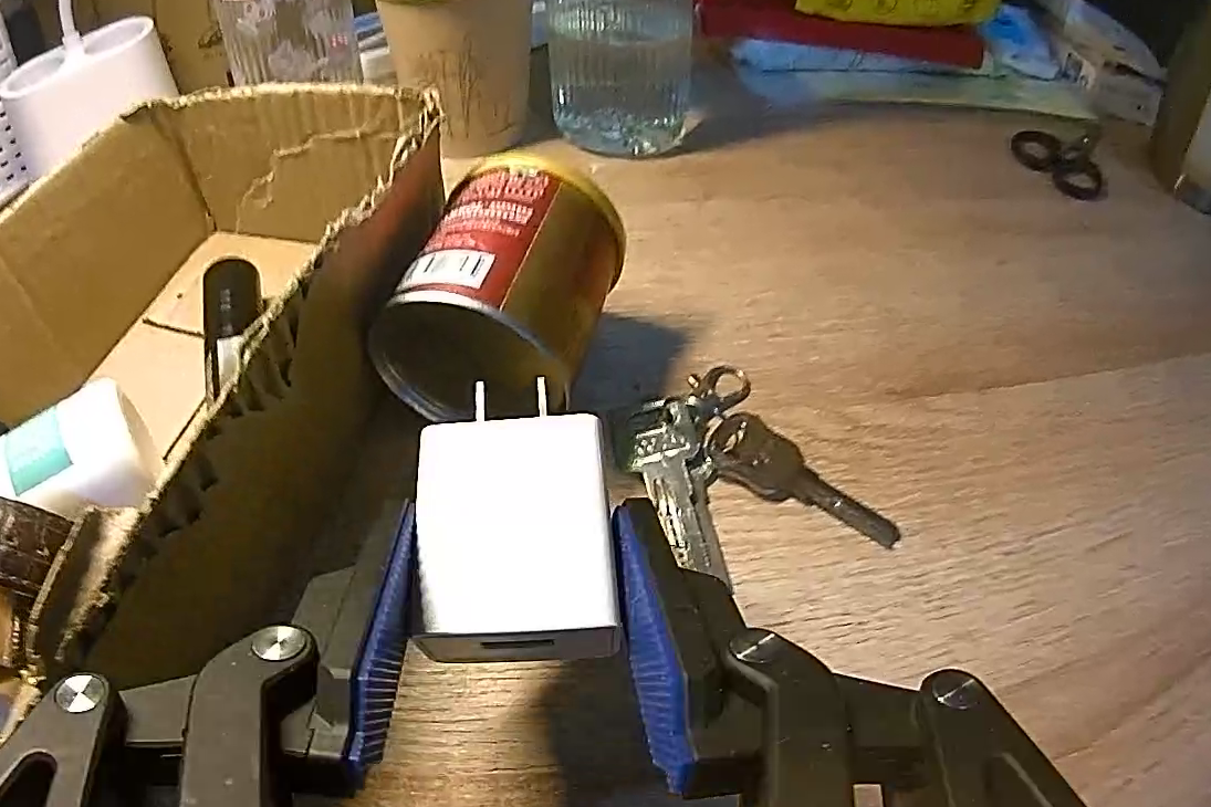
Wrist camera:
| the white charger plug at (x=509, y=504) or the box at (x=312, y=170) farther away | the box |
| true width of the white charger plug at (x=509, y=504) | 33 mm |
